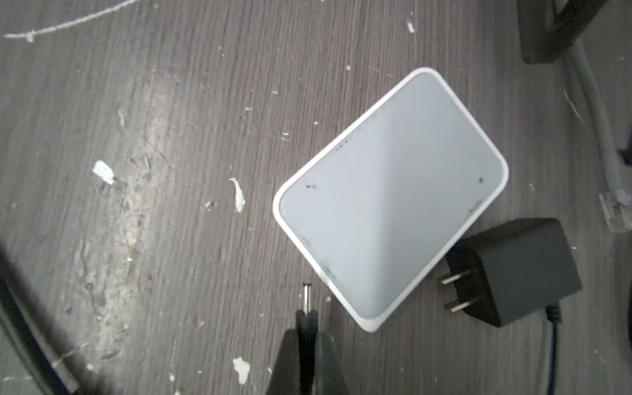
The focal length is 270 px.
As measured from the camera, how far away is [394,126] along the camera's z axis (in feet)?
0.43

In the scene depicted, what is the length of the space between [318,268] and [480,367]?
0.335 feet

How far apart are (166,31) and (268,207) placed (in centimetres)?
9.9

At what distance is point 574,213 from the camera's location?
16.6 centimetres

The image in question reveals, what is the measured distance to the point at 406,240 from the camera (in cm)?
13.0

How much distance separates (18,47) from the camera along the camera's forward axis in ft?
0.40

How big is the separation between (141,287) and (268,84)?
0.11 meters

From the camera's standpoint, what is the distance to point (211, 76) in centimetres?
13.6

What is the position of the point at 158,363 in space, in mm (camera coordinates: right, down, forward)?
(-70, 69, 121)

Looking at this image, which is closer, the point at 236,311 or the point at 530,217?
the point at 236,311

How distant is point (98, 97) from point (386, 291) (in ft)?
0.54

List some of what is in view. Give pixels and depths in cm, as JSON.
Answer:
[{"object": "thin black barrel plug", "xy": [306, 317], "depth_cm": 9.2}, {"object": "dark wood-grain table", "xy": [154, 115], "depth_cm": 13.0}, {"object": "white rounded-rectangular plastic switch", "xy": [390, 194], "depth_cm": 13.1}]

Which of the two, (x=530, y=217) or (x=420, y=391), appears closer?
(x=420, y=391)

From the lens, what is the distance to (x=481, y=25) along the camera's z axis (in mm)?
167

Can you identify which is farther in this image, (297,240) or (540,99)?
(540,99)

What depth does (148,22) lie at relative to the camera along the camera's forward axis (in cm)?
13.4

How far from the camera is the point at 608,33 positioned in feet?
0.60

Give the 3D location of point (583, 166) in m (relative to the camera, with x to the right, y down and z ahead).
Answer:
(0.168, -0.018, 0.171)
